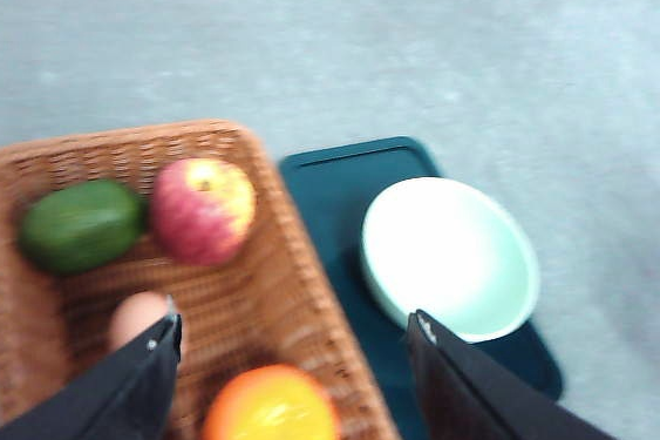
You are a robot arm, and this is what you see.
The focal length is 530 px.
how wide is the red apple at (x=204, y=209), more than 40 mm? (Y/N) Answer: Y.
From where this photo was taken, how far away is the green fruit at (x=81, y=224), in mm? Answer: 341 mm.
Let me know whether the green fruit at (x=81, y=224) exceeds 20 mm in width. (Y/N) Answer: Y.
